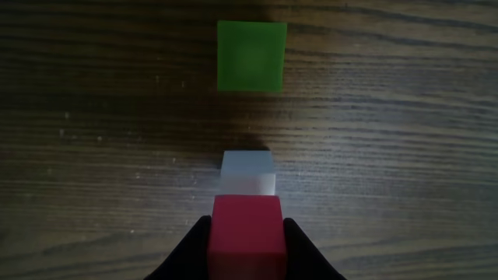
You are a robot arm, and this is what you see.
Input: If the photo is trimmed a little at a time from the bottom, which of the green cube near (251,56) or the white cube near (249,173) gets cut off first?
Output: The white cube
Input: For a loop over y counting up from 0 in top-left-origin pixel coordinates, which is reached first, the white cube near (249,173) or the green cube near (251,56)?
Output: The green cube
